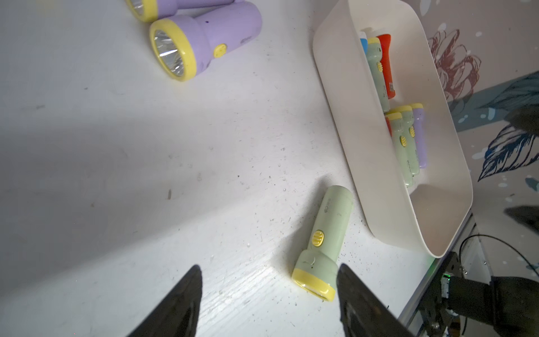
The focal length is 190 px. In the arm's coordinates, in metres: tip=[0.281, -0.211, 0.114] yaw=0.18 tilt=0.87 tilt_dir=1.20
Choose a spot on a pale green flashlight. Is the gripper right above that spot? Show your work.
Pale green flashlight: at (325, 239)
Where the gripper would land: (211, 244)
Gap right in the picture: about 0.118 m
Gap up in the picture: about 0.000 m
Picture right, in the arm's axes = (cos(yaw), sin(yaw)) = (cos(0.18), sin(0.18)) = (0.984, 0.179)
Picture up, in the arm's axes = (-sin(yaw), cos(yaw)) = (-0.179, 0.984)
Move = gap right * picture right + gap up * picture up = 0.118 * (0.984, 0.179) + 0.000 * (-0.179, 0.984) = (0.116, 0.021) m
New position = tip + move = (0.281, -0.211) + (0.116, 0.021) = (0.397, -0.190) m
Length of the move = sqrt(0.116^2 + 0.021^2) = 0.118 m
Lined up (within 0.02 m)? 0.118 >= 0.02, so no
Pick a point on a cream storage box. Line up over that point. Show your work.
Cream storage box: at (344, 101)
Where the gripper would land: (211, 244)
Gap right in the picture: about 0.166 m
Gap up in the picture: about 0.171 m
Picture right, in the arm's axes = (cos(yaw), sin(yaw)) = (cos(0.18), sin(0.18)) = (0.984, 0.179)
Picture up, in the arm's axes = (-sin(yaw), cos(yaw)) = (-0.179, 0.984)
Move = gap right * picture right + gap up * picture up = 0.166 * (0.984, 0.179) + 0.171 * (-0.179, 0.984) = (0.133, 0.198) m
New position = tip + move = (0.281, -0.211) + (0.133, 0.198) = (0.414, -0.013) m
Length of the move = sqrt(0.133^2 + 0.198^2) = 0.239 m
Lined up to begin with (within 0.02 m)? 0.239 >= 0.02, so no
